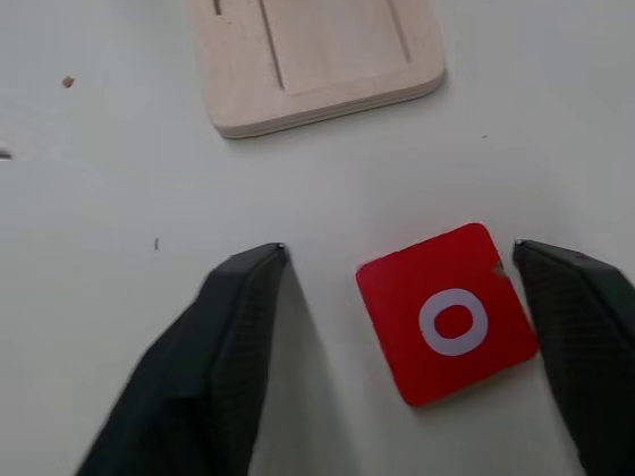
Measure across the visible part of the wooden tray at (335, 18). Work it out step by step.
Actual span ≈ 6.5 cm
Opposite edges: (196, 43), (426, 3)
Span in the image = √((426 - 196)² + (43 - 3)²) = 233 px
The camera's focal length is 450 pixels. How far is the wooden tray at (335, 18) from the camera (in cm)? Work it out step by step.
Distance = focal length × actual span / span in the image = 450 × 6.5 / 233 = 12.6 cm
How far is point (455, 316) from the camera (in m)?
0.098
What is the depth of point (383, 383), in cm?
10.4
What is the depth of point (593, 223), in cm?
11.7
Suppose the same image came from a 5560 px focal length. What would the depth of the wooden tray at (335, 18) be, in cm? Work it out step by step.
Distance = focal length × actual span / span in the image = 5560 × 6.5 / 233 = 155.1 cm
